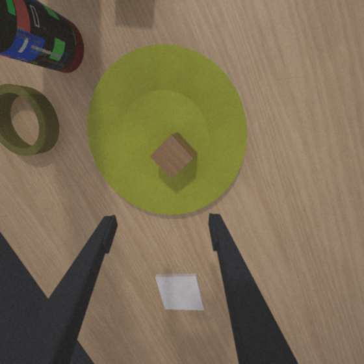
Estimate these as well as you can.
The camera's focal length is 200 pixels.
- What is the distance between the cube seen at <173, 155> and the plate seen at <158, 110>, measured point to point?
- ~6.9cm
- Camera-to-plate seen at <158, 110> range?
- 25.1cm from the camera.
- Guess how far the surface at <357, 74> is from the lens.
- The depth is 20.2cm.
